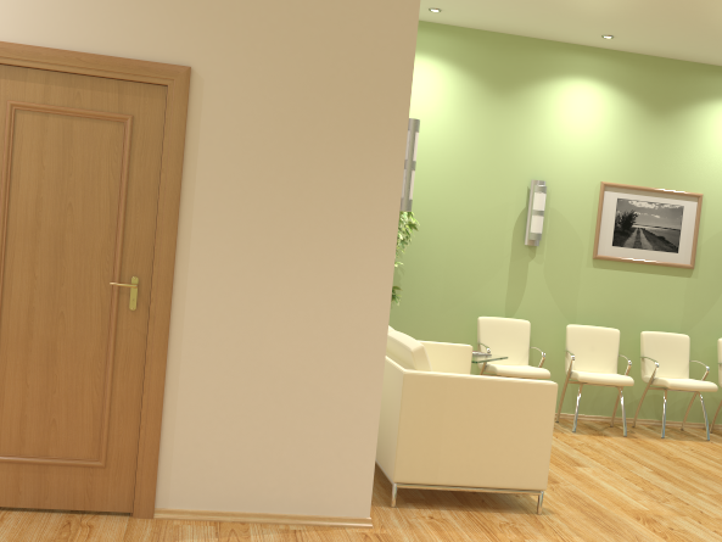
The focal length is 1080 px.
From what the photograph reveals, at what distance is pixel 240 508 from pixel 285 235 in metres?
1.33

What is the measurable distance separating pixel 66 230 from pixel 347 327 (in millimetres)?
1366

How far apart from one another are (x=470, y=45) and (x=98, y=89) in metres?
5.01

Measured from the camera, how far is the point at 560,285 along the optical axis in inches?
380

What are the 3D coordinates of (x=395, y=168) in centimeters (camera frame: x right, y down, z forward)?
(17, -49, 526)

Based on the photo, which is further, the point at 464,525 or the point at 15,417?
the point at 464,525

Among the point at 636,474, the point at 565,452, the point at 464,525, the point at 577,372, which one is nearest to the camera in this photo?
the point at 464,525

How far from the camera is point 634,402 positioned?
9799 mm

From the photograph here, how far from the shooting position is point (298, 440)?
5.24 metres

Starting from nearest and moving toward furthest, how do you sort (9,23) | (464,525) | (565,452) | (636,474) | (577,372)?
(9,23) → (464,525) → (636,474) → (565,452) → (577,372)

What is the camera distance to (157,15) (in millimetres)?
5086

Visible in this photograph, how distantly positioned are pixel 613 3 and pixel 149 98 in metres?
4.21

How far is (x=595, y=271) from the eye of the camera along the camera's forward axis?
9.70 m

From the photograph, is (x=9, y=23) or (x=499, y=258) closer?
(x=9, y=23)

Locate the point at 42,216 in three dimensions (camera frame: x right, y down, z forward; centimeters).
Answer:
(-144, -24, 505)

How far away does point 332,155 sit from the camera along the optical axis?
5.22 metres

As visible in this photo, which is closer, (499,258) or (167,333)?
(167,333)

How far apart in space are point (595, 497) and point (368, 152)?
8.81 feet

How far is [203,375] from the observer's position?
17.0 feet

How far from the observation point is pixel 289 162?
5.19 m

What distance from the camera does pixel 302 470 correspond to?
5.25 m

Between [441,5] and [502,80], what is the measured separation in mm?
1072

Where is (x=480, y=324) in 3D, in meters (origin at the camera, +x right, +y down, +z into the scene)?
(1.04, 0.47, 9.35)
